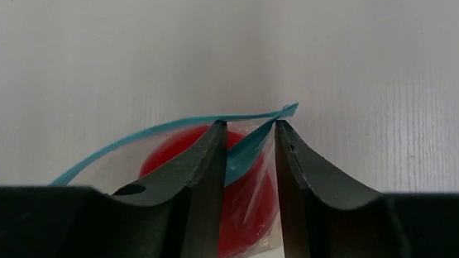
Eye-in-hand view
closest to claw, the red ball @ column 251, row 207 or the light blue zip strip @ column 245, row 152	the light blue zip strip
